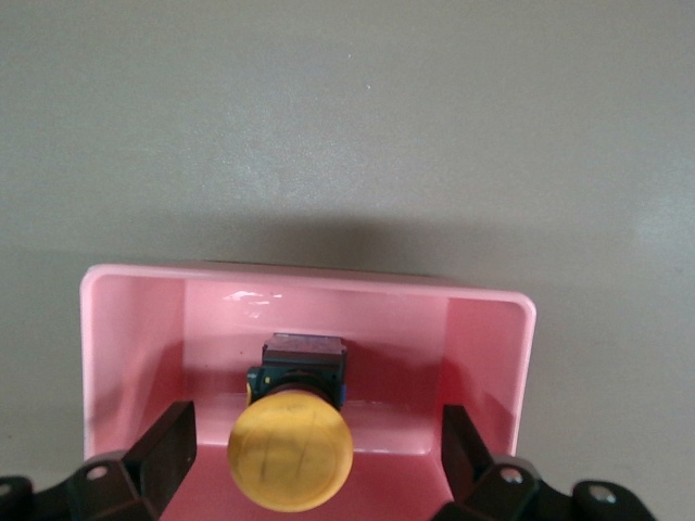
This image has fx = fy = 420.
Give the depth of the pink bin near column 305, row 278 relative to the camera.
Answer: 0.14 m
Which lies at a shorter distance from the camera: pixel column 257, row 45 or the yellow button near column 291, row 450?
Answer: The yellow button near column 291, row 450
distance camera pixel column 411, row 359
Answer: 0.21 m
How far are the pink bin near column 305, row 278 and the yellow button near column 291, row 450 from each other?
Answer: 0.05 m
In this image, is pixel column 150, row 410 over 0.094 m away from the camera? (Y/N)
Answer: Y
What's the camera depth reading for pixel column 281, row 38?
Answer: 0.19 m
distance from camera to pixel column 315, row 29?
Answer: 0.19 m
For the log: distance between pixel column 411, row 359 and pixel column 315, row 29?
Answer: 0.16 m
